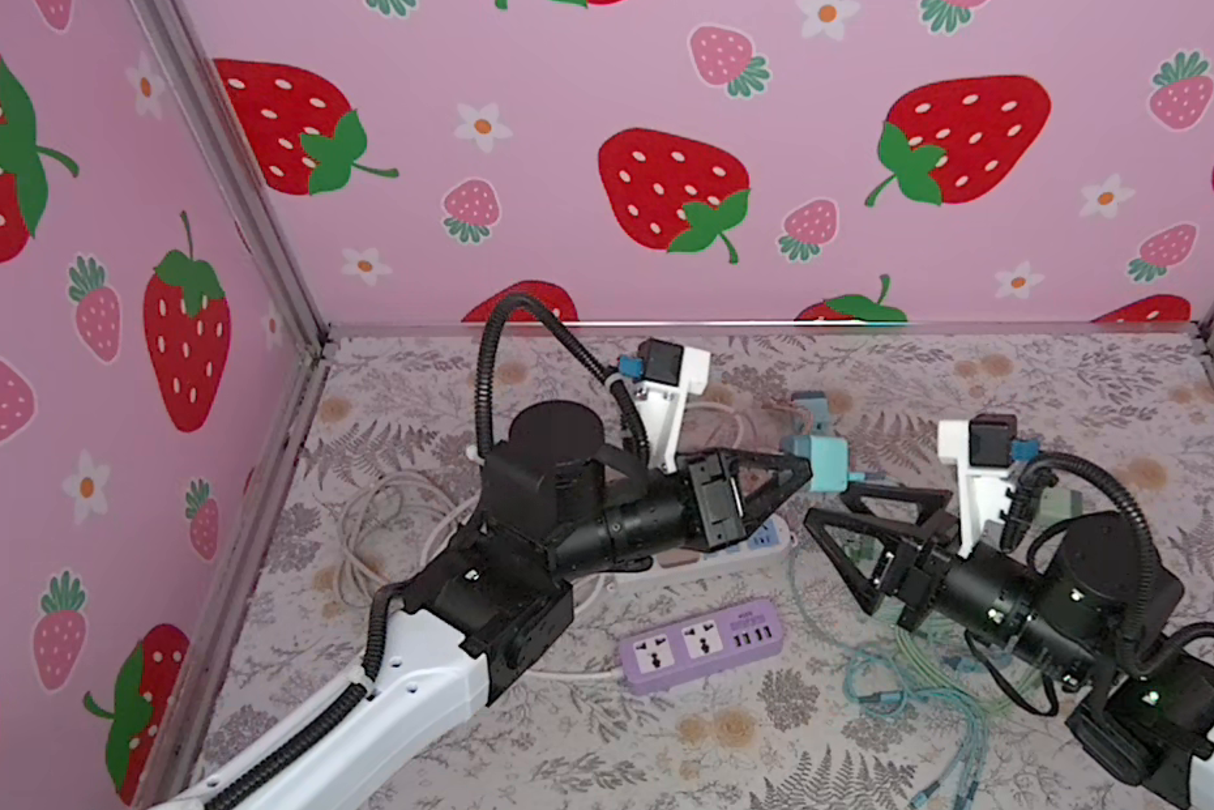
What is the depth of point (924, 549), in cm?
60.6
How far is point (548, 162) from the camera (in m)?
1.10
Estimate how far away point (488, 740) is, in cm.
90.1
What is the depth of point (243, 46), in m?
0.98
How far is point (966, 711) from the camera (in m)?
0.91
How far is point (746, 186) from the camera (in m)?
1.12
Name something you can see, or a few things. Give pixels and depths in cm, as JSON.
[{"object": "purple power strip", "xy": [685, 652], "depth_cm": 92.6}]
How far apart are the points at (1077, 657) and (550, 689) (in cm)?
52.5
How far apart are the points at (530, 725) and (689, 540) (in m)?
0.37
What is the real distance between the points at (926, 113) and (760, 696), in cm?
64.8
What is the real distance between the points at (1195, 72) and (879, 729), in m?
0.76
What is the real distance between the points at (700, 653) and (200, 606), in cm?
55.0
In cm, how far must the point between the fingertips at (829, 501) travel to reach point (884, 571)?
8.0
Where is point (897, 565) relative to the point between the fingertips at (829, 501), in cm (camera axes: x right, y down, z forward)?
3.5, 3.5, -7.7
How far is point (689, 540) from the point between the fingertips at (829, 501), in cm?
11.2
